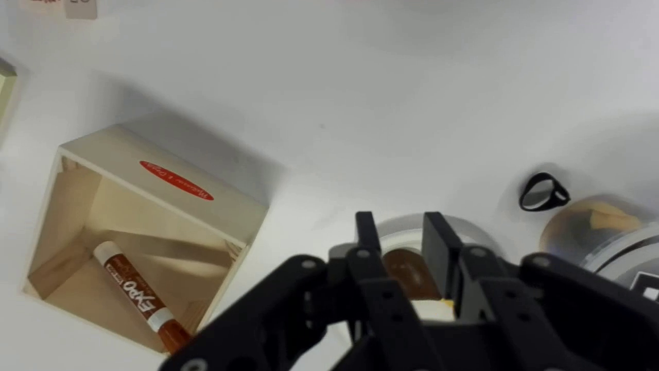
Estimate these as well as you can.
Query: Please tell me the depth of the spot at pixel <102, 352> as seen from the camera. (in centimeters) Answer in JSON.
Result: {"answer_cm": 39.6}
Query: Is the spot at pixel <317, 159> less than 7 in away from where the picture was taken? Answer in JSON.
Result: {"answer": false}
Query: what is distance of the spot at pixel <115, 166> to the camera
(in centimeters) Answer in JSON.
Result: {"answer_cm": 24.5}
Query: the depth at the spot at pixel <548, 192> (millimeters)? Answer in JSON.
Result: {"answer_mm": 292}
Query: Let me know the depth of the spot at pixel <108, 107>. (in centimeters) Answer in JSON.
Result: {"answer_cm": 28.7}
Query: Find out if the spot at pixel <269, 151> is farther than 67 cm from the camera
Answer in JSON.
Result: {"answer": false}
